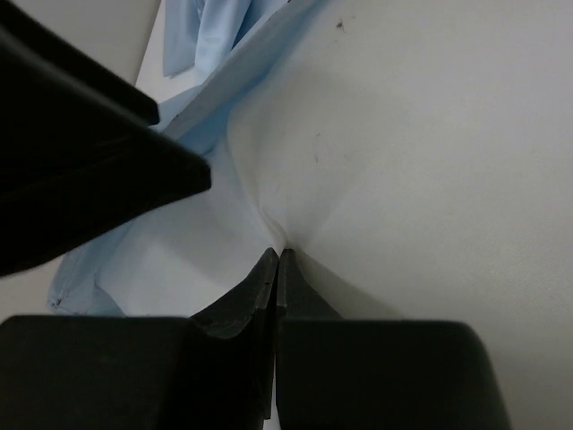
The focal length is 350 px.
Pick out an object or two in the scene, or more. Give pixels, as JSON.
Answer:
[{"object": "pillowcase", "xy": [224, 36]}]

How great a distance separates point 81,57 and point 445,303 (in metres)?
0.187

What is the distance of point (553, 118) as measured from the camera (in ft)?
0.301

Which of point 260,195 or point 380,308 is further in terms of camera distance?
point 260,195

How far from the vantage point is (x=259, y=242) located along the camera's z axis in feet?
0.495

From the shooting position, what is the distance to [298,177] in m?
0.140

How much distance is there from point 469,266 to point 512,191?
0.076 ft

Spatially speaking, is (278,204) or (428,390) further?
(278,204)

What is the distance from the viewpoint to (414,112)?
0.374 feet

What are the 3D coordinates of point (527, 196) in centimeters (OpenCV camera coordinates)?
(6.1, -0.4, 9.1)

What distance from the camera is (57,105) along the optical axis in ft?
0.330

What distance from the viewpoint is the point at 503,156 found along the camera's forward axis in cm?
9.6

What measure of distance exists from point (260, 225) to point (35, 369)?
0.122m

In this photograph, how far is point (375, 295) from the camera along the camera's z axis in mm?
112

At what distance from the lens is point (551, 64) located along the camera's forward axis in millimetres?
95

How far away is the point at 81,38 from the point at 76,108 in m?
0.483

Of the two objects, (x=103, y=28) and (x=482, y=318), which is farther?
(x=103, y=28)

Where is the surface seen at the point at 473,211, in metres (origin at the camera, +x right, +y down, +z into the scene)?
(0.050, 0.000, 0.097)
